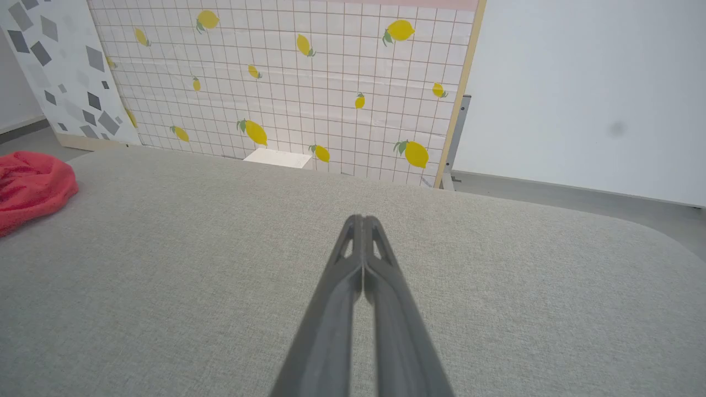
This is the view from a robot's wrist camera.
In this image, the depth of the spot at pixel (515, 259) is roughly 30.4 centimeters.
The spot at pixel (96, 57) has a depth from the camera of 97.8 centimeters.
The scene depth at the spot at pixel (643, 149) is 88.6 centimeters.
In the depth comparison of the spot at pixel (116, 175) and the spot at pixel (615, 130), the closer one is the spot at pixel (116, 175).
